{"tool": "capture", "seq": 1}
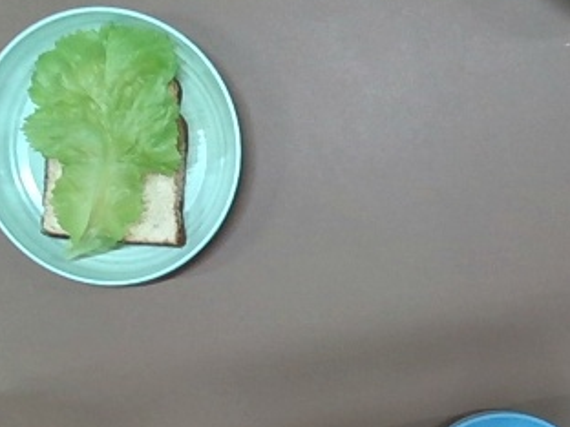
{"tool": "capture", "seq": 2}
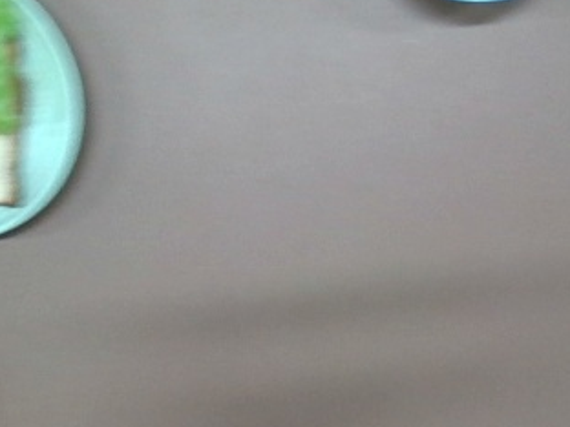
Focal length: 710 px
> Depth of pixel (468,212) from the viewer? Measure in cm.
Approximately 55.5 centimeters.
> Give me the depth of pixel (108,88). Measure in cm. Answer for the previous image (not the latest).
It's about 52.7 centimeters away.
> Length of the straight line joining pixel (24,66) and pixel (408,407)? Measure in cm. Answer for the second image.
Looks like 39.6 centimeters.
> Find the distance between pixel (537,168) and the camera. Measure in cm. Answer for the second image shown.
Depth: 54.9 centimeters.
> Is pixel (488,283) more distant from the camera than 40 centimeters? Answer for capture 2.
yes
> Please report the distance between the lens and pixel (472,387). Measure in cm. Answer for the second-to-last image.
About 53.2 centimeters.
